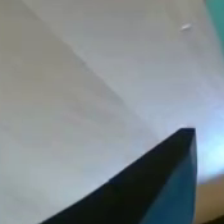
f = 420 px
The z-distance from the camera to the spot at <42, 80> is 127 millimeters.
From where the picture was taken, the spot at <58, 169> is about 160 millimeters away.
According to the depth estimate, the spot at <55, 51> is 119 millimeters from the camera.
